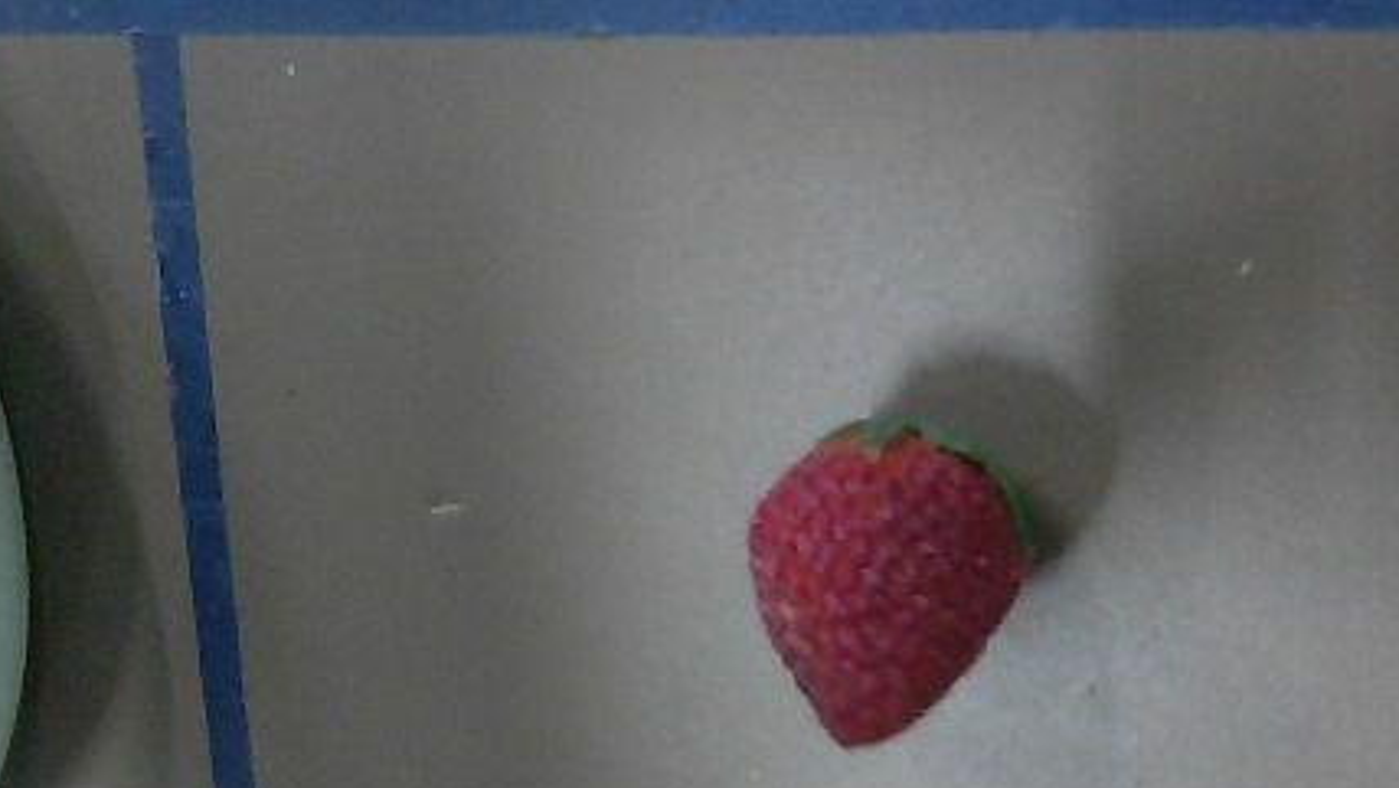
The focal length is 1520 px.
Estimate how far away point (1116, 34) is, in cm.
16.5
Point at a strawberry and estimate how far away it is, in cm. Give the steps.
Location: (887, 547)
Endpoints: (787, 662), (986, 463)
Span in the image = √((986 - 787)² + (662 - 463)²) = 281 px
Actual span ≈ 3.2 cm
Distance from the camera = focal length × actual span / span in the image = 1520 × 3.2 / 281 = 17.3 cm
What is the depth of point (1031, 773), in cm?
18.9
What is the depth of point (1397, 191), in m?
0.155
